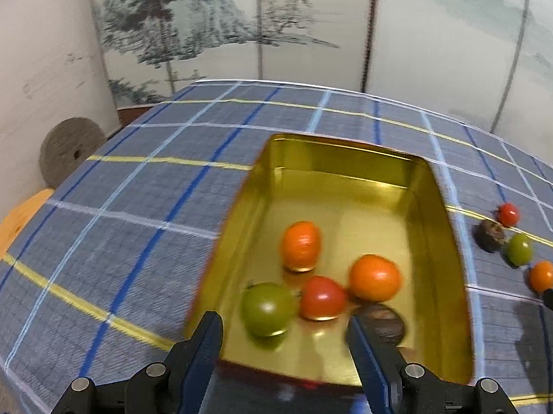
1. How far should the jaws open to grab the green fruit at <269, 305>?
About 3.6 centimeters.
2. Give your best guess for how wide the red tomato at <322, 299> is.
I'd estimate 3.2 centimeters.
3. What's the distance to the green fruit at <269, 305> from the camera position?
Somewhere near 16.8 centimeters.
